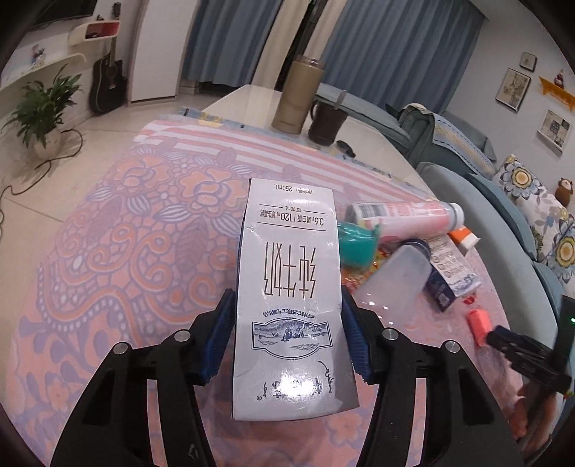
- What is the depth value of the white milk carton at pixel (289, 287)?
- about 4.3in
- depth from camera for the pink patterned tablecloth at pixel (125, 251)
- about 6.0in
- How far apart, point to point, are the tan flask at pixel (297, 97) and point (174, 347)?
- about 18.6in
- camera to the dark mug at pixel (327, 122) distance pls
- about 17.6in
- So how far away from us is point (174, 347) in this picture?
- about 2.5in
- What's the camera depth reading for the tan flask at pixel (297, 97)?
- about 15.6in
